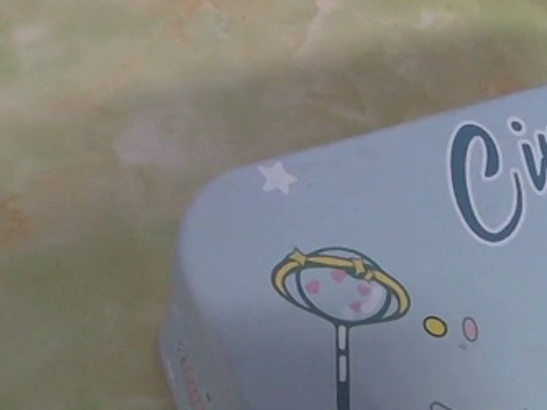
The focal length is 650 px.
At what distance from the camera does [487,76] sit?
9.11 inches

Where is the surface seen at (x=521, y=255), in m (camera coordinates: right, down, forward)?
(0.043, 0.009, 0.110)

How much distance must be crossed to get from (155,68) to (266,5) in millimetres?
47

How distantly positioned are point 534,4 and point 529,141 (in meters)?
0.16

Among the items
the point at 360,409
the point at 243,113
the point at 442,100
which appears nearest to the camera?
the point at 360,409

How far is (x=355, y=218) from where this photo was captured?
10.6 cm

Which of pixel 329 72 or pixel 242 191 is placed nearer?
pixel 242 191

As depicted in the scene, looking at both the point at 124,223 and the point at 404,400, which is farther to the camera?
the point at 124,223

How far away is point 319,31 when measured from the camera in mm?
220

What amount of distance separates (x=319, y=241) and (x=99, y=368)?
81 millimetres

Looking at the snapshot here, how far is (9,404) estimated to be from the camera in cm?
15.0

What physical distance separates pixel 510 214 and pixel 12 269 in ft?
0.39

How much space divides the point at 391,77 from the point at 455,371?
5.52 inches

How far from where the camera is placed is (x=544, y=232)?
0.11 metres

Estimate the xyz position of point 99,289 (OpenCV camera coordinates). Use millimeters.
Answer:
(-44, 21, 166)

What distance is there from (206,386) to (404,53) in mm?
154

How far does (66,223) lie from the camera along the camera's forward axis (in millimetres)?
171

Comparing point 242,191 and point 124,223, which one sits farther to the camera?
point 124,223

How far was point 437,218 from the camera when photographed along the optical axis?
0.359 feet

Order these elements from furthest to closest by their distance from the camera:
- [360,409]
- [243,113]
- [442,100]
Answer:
1. [442,100]
2. [243,113]
3. [360,409]

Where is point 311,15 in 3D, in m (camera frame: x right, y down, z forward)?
(0.013, -0.065, 0.222)

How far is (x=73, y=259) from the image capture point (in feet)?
0.55

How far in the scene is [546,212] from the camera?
11.5 centimetres
